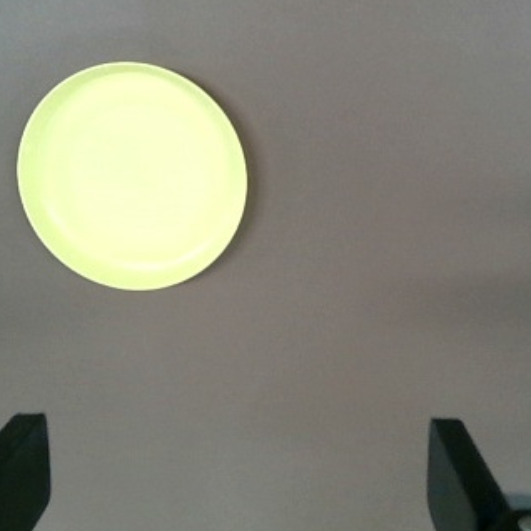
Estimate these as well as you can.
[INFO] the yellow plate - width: 18.6 centimetres
